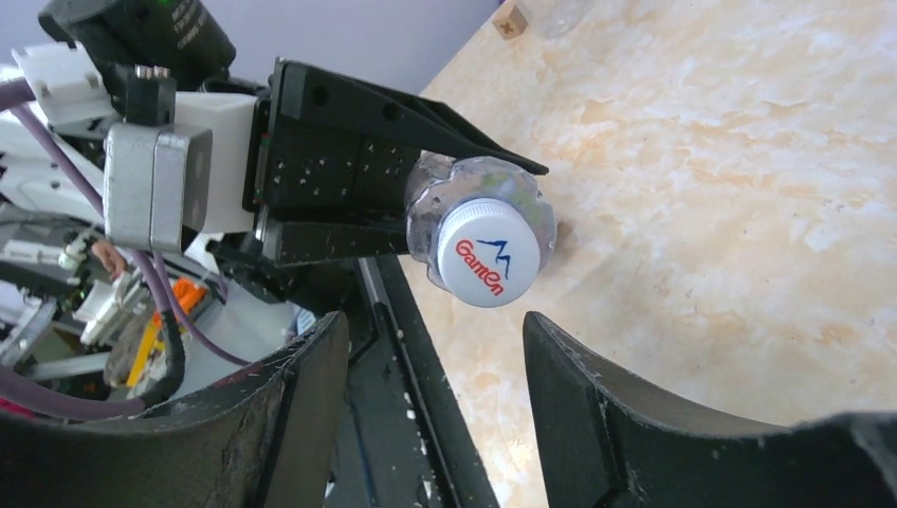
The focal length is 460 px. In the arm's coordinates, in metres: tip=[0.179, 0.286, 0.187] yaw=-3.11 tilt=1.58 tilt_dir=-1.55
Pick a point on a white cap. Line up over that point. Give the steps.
White cap: at (484, 254)
Where the gripper would land: (638, 454)
Error right in the picture ≈ 0.025 m (measured in the arm's xy plane; from this camera angle, the point appears left of the landing spot)
Error up in the picture ≈ 0.008 m
Picture right, in the arm's axes = (cos(yaw), sin(yaw)) = (cos(-3.11), sin(-3.11)) = (-1.000, -0.032)
Picture up, in the arm's axes = (-sin(yaw), cos(yaw)) = (0.032, -1.000)
Move = error right * picture right + error up * picture up = 0.025 * (-1.000, -0.032) + 0.008 * (0.032, -1.000) = (-0.025, -0.009) m
Target = tip + move = (0.179, 0.286) + (-0.025, -0.009) = (0.154, 0.277) m
Length of the move = sqrt((-0.025)^2 + (-0.009)^2) = 0.027 m
Lined up already (within 0.02 m)? 0.027 >= 0.02, so no
